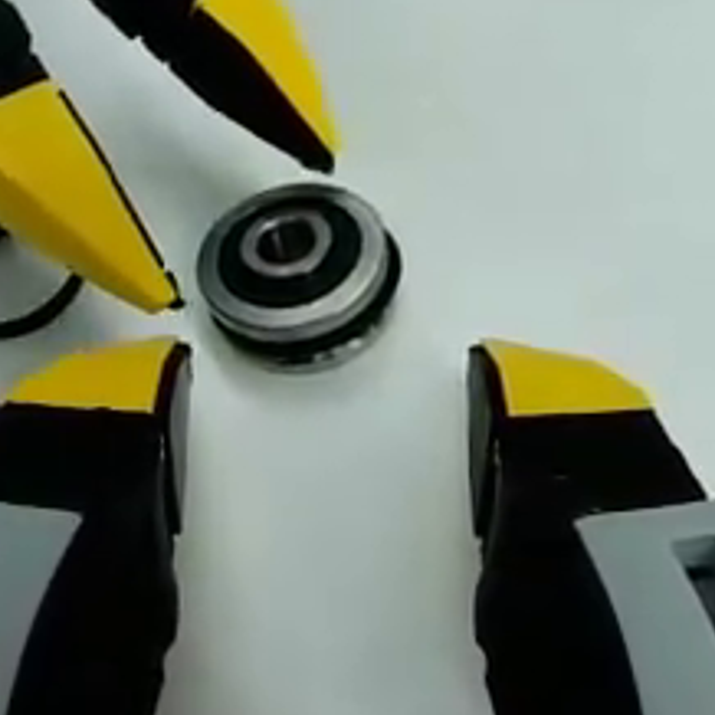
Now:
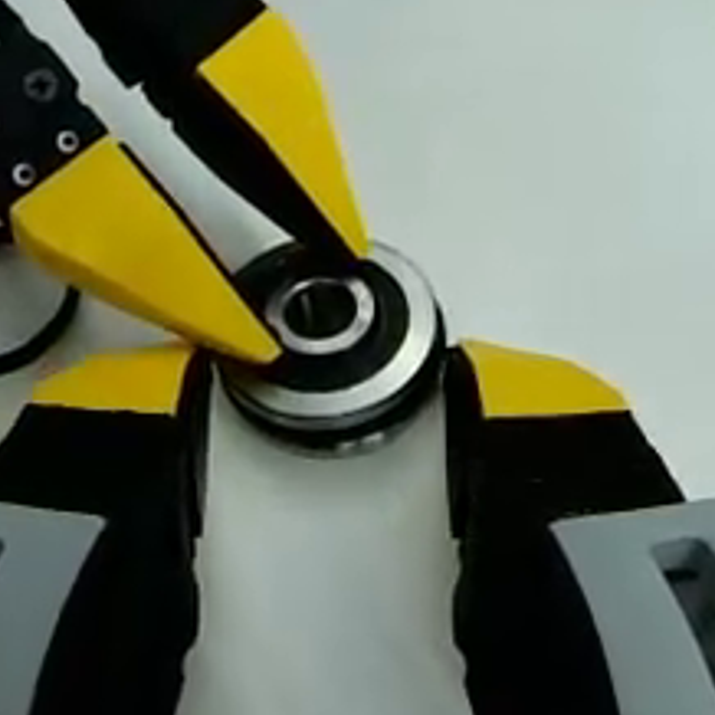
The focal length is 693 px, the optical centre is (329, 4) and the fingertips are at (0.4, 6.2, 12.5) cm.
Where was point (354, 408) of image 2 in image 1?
[313, 322]
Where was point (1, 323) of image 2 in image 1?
[18, 294]
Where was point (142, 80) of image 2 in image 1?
[141, 30]
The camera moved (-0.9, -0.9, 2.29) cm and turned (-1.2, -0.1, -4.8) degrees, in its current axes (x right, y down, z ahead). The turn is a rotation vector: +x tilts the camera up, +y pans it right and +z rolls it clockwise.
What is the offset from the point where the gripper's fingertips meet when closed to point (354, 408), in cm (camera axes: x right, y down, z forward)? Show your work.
In image 1: (313, 322)
Lens distortion: too large to triangulate
Estimated depth ~ 10.0 cm
Right of the camera ~ 0.4 cm
Down from the camera ~ 6.6 cm
From the fingertips = (right, down, depth) - fingertips = (0.4, 6.6, 10.0) - (0.4, 6.2, 12.5) = (0.0, 0.4, -2.5) cm
Would closing now pinch that exact spot? maybe
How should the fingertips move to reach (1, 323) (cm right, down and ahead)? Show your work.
In image 1: (18, 294)
Lens distortion: too large to triangulate
Estimated depth ~ 13.6 cm
Right of the camera ~ -7.6 cm
Down from the camera ~ 7.4 cm
From the fingertips = (right, down, depth) - fingertips = (-7.6, 7.4, 13.6) - (0.4, 6.2, 12.5) = (-8.0, 1.2, 1.1) cm
Would closing now pinch that exact spot? no
